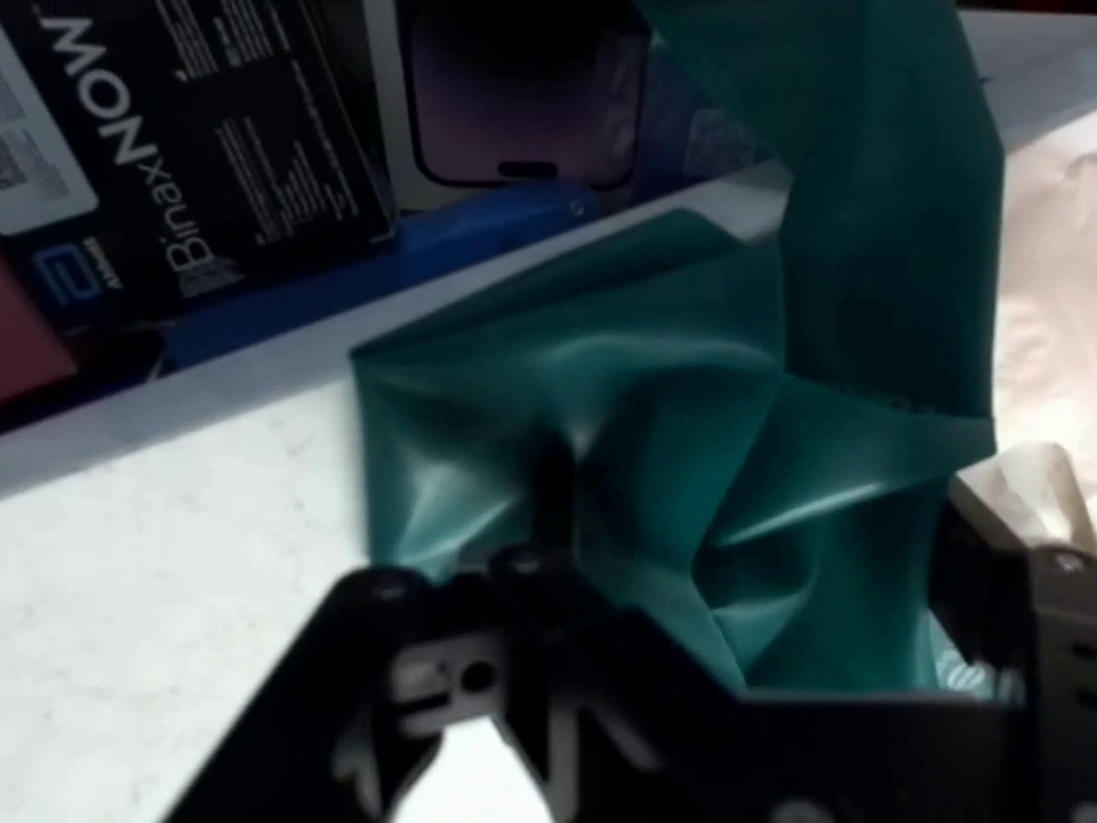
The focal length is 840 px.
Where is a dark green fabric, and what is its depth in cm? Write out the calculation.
Location: (754, 378)
Edges: (407, 327), (989, 348)
Apparent size = √((989 − 407)² + (348 − 327)²) = 582 px
True size ≈ 10.0 cm
Distance from the camera = focal length × true size ÷ apparent size = 840 × 10.0 ÷ 582 = 14.4 cm
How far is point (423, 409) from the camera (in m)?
0.147
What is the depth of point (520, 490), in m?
0.154
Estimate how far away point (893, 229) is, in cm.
14.0
